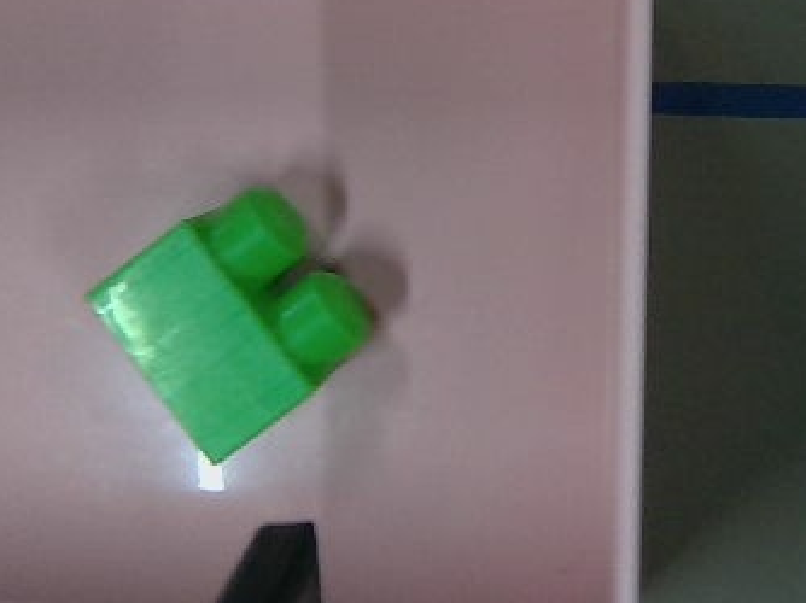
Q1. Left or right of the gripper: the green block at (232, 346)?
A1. Left

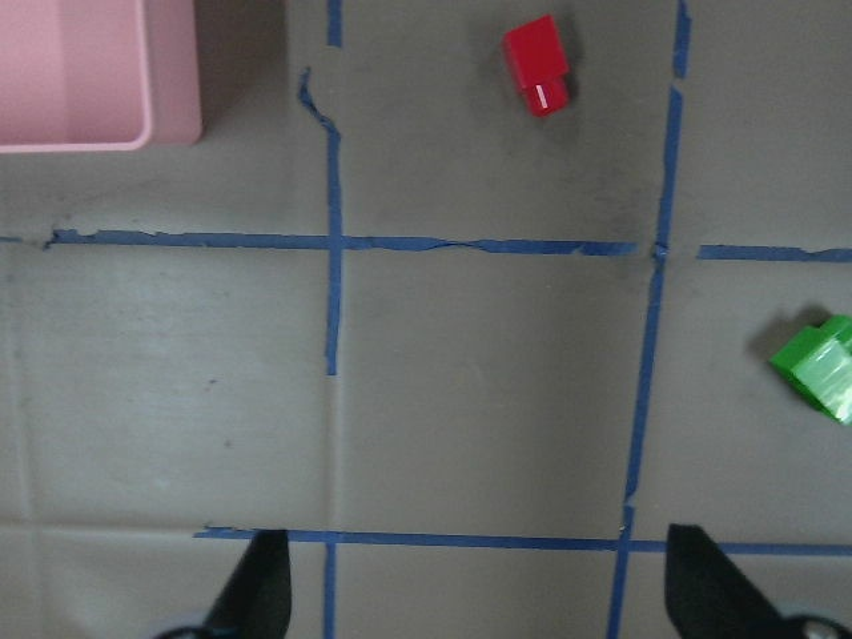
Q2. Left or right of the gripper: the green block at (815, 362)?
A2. Right

